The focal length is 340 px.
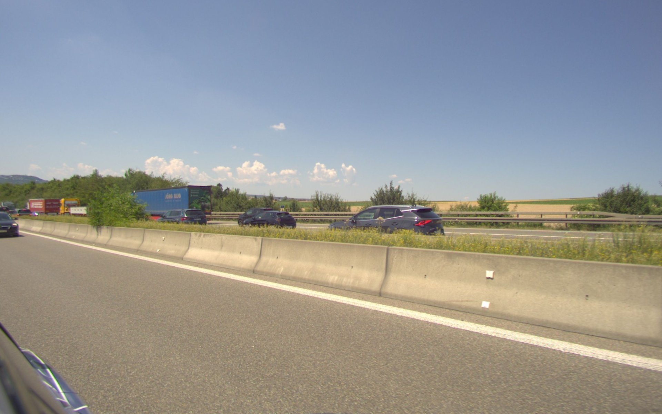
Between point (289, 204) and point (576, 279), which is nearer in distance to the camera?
point (576, 279)

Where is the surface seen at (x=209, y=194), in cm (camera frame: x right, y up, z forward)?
(-1225, 118, 3635)

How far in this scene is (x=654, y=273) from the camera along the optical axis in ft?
12.4

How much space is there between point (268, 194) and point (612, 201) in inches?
1366

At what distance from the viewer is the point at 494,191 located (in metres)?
27.4

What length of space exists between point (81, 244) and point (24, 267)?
7487 mm

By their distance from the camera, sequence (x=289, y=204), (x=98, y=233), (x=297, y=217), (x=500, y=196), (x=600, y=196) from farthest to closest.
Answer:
(x=289, y=204) > (x=500, y=196) > (x=600, y=196) > (x=297, y=217) > (x=98, y=233)

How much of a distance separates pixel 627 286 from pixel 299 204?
37690 millimetres

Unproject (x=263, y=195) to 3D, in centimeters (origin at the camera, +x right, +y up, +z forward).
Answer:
(-841, 130, 4609)

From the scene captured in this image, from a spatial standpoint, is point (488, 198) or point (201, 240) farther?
point (488, 198)

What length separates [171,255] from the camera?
10754 mm

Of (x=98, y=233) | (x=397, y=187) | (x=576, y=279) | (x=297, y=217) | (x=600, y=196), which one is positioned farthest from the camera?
(x=397, y=187)

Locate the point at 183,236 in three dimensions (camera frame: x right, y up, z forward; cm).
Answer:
(-441, -93, 1070)

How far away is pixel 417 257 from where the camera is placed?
5.60 meters

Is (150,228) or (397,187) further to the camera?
(397,187)

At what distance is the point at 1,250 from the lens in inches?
536

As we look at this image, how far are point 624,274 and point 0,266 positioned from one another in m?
13.7

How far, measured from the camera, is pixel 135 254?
1187cm

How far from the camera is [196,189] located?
35177mm

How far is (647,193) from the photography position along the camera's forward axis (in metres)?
21.1

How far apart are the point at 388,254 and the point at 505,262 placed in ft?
6.03

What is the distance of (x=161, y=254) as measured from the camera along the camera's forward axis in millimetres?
11237

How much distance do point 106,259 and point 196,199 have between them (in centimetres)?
2526
